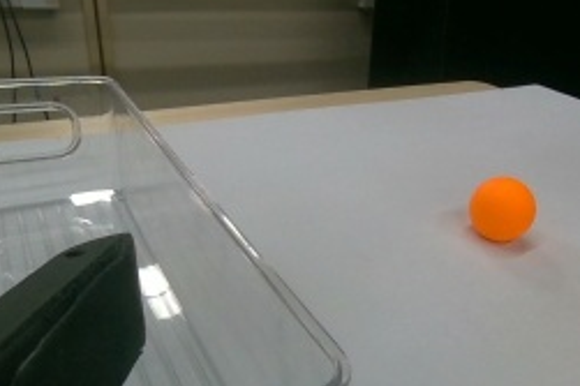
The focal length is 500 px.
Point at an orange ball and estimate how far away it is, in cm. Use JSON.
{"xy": [502, 209], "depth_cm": 29.8}
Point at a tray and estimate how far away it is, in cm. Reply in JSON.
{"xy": [183, 343], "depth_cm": 21.6}
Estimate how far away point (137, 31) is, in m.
1.418
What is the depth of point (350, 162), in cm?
40.1
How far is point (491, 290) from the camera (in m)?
0.270
